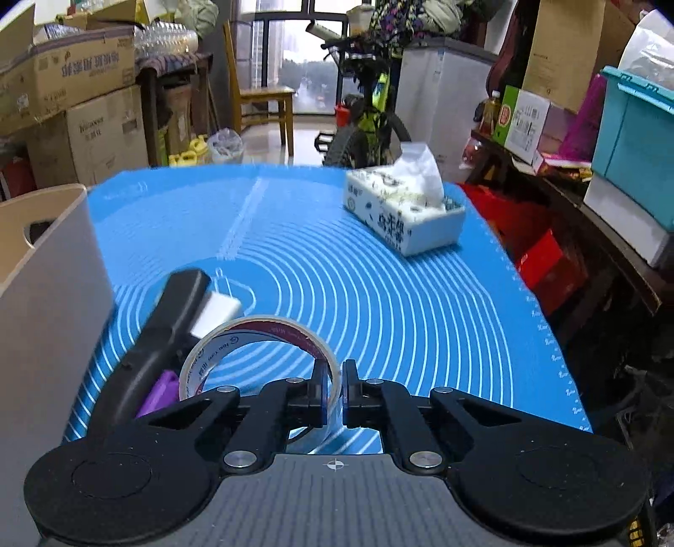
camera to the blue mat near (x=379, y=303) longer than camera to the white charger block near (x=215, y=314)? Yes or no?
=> Yes
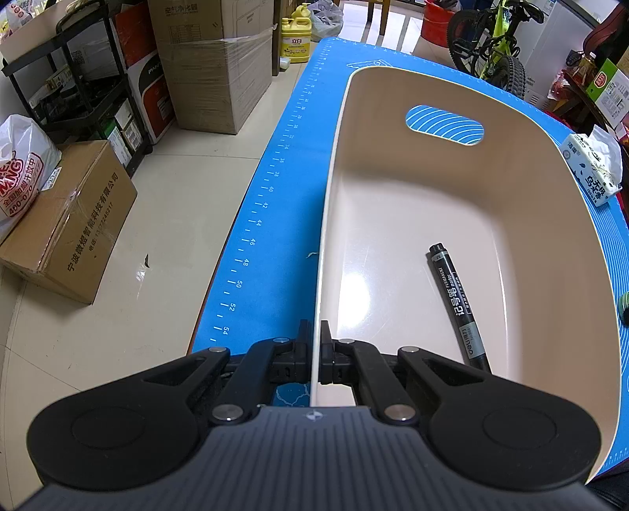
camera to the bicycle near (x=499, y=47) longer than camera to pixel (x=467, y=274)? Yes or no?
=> Yes
